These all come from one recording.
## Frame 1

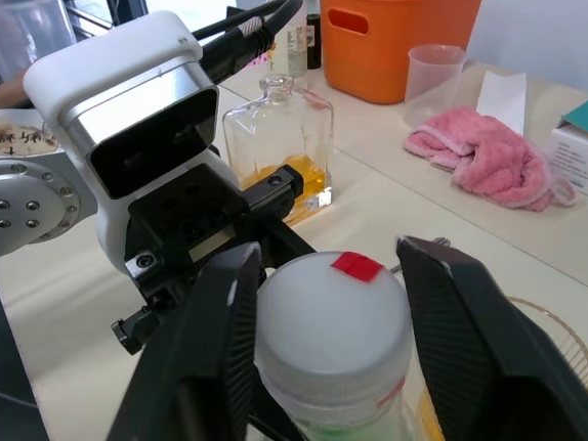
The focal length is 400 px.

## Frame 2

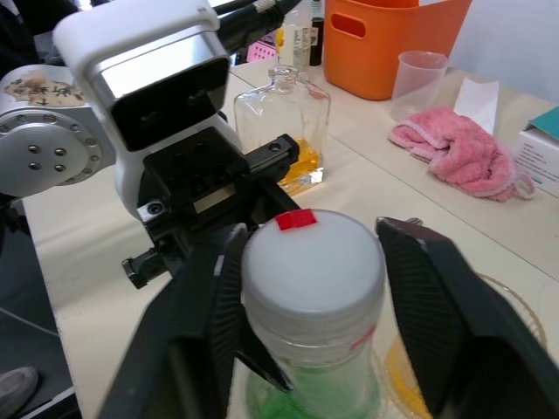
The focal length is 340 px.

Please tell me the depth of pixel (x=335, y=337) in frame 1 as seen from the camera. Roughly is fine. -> 0.09 meters
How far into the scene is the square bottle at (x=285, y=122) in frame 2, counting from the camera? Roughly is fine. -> 0.34 meters
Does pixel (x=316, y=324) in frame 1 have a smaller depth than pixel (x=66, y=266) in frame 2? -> yes
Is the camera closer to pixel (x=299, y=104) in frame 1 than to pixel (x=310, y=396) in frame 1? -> no
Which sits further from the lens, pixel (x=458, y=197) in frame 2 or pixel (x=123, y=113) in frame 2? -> pixel (x=458, y=197) in frame 2
